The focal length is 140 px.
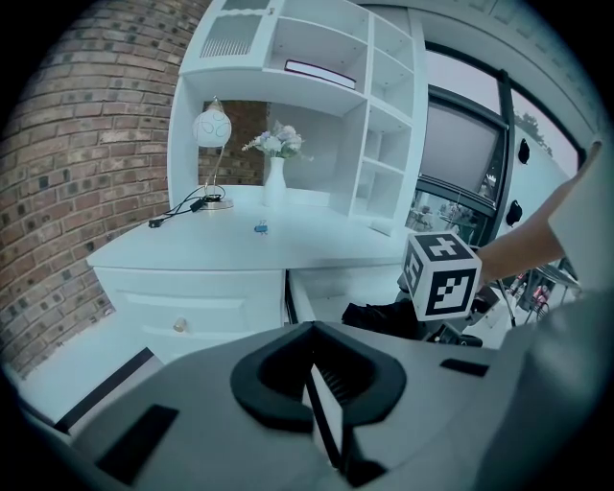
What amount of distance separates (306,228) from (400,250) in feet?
0.78

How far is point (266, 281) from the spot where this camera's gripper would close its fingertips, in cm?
12.6

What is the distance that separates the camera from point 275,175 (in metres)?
0.54

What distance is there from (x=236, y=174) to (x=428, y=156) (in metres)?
1.49

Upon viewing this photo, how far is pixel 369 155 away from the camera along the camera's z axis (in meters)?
0.72

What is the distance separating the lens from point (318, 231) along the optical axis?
357mm

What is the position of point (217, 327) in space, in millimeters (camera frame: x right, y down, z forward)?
(-175, 149, 227)

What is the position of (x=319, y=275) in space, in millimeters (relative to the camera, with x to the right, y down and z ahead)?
(21, 56, 294)

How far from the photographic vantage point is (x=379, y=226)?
43.7 cm

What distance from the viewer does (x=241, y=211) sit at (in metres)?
0.46

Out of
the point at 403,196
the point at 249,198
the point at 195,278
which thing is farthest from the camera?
the point at 403,196

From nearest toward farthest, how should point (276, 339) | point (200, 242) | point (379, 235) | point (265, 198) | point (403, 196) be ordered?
point (276, 339) < point (200, 242) < point (379, 235) < point (265, 198) < point (403, 196)

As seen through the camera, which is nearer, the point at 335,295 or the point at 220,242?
the point at 220,242

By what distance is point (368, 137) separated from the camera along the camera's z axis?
0.67 metres

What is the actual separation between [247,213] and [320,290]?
1.092ft

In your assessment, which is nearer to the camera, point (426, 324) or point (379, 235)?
point (426, 324)

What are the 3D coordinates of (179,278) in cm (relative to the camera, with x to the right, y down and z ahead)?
(-19.0, 4.4, 16.7)

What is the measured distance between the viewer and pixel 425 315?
0.12 metres

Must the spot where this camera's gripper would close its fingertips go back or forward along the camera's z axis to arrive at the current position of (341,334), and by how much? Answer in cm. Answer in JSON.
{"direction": "back", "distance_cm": 2.6}

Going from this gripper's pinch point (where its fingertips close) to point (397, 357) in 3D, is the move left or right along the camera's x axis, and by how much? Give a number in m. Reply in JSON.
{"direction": "right", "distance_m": 0.034}

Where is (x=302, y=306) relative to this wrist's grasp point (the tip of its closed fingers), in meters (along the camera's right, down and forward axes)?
(-0.018, 0.030, 0.090)

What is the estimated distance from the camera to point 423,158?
2.923 feet

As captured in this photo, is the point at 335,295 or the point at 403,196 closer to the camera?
the point at 335,295

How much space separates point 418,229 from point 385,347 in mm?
1478

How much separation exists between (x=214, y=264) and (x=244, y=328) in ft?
0.48

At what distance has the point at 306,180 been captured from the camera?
3.013 feet

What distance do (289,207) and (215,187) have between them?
0.38 metres
